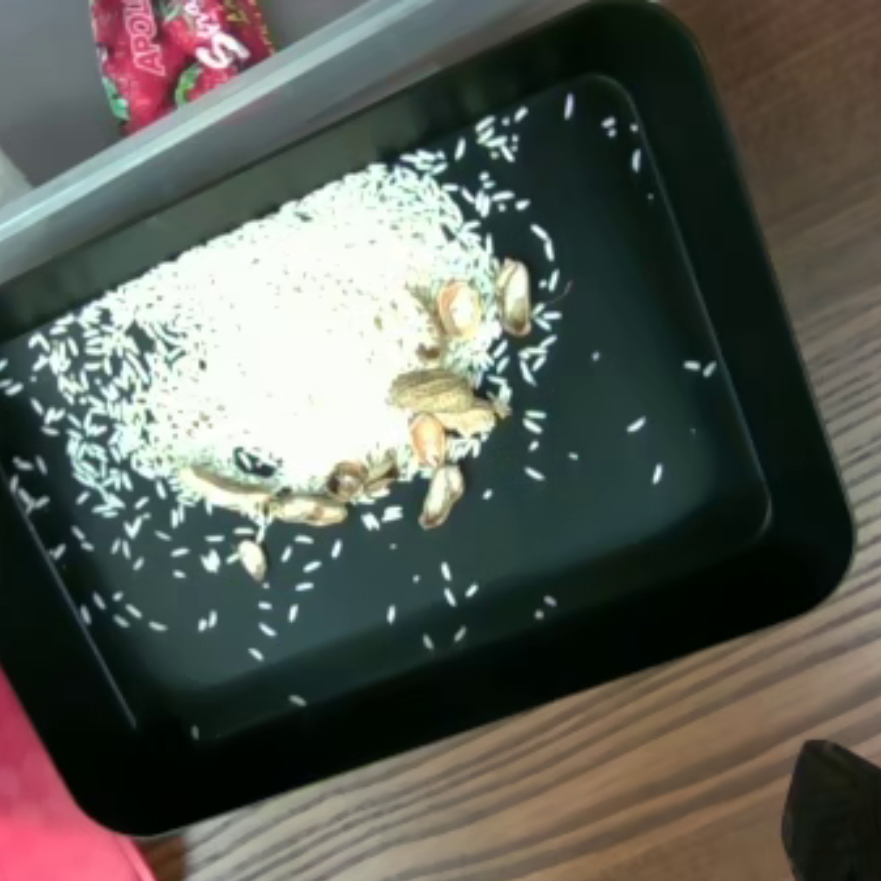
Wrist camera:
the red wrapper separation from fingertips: 241 mm
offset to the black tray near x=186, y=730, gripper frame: left: 75 mm, then down: 155 mm, then forward: 181 mm
